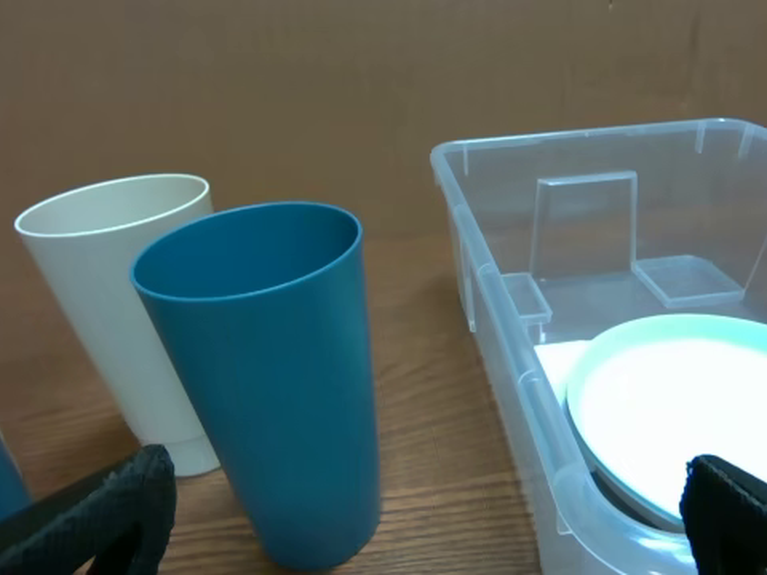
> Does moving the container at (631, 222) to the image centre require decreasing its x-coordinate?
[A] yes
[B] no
A
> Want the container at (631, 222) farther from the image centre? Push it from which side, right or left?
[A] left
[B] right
A
